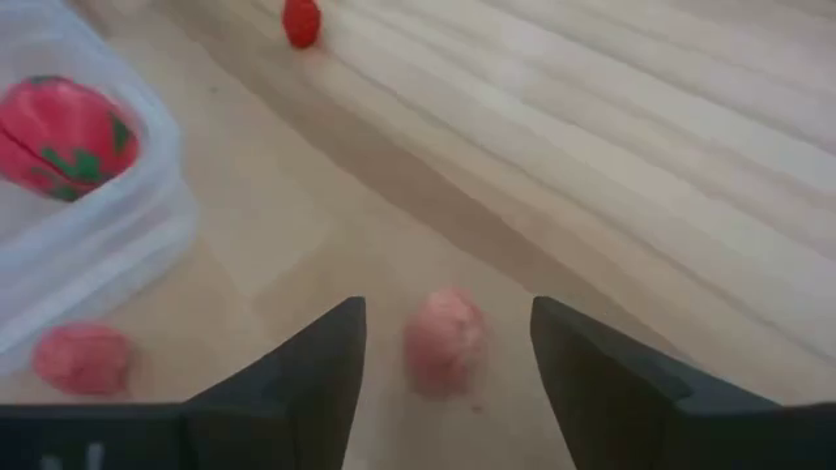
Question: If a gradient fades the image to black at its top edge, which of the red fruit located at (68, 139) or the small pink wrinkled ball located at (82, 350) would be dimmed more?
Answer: the red fruit

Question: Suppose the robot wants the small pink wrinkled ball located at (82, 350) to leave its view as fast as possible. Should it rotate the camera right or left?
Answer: right

